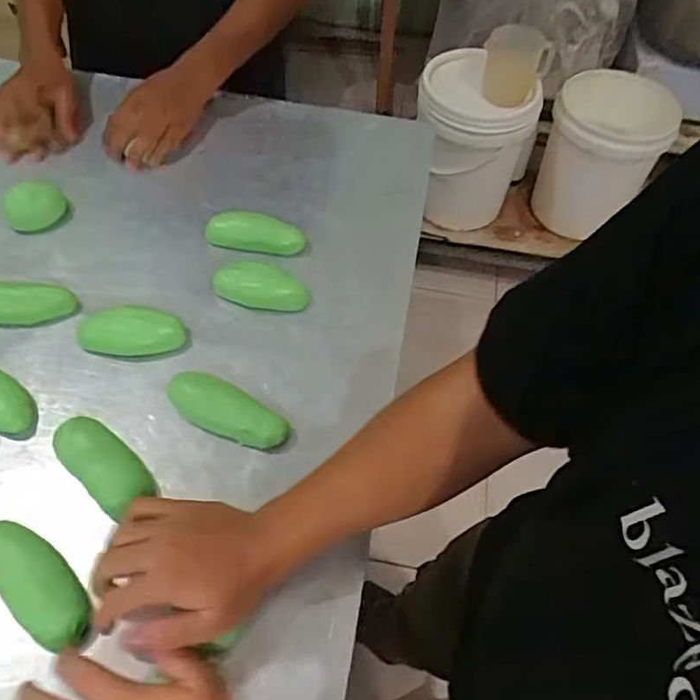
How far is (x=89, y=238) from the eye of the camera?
682mm

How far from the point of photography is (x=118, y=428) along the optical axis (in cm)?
55.3

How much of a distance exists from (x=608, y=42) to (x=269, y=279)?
1421 mm

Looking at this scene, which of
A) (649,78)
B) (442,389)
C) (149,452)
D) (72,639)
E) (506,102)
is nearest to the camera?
(442,389)

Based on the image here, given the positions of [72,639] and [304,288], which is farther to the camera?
[304,288]

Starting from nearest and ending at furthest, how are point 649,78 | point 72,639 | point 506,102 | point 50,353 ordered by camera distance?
point 72,639 → point 50,353 → point 506,102 → point 649,78

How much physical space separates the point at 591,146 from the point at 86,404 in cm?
128.3

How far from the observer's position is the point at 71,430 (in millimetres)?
535

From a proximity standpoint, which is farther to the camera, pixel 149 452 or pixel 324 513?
pixel 149 452

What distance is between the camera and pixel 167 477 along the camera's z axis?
53.4 centimetres

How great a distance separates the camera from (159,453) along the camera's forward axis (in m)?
0.542

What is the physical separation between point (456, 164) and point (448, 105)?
0.140 meters

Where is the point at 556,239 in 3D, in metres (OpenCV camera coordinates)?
(0.585, -0.315, 1.693)

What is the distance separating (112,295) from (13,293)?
0.092 meters

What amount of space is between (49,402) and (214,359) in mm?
153

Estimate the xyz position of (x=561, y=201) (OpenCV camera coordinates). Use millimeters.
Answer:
(549, -384, 1544)

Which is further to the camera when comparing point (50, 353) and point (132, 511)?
point (50, 353)

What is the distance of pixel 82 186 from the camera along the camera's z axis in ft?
2.354

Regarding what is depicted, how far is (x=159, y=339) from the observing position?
1.955 feet

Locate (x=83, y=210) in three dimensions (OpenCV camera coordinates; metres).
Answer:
(-0.310, -0.163, 0.701)

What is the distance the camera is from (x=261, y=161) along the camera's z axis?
752 mm

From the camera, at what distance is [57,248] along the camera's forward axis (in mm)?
674

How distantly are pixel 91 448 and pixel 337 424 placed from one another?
0.213 m
